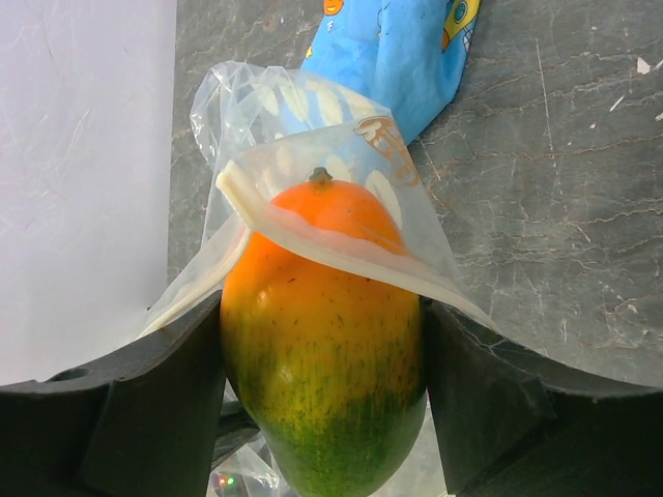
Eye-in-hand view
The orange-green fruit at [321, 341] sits 1.8 in from the gripper's fingertips.
